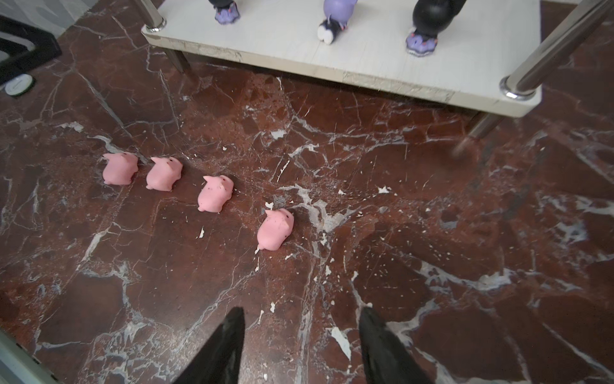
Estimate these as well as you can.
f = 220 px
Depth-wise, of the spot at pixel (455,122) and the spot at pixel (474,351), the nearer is the spot at pixel (474,351).
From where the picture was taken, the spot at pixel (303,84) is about 13 in away.
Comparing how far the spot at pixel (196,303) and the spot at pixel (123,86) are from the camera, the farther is the spot at pixel (123,86).
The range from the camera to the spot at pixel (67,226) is 11 in.
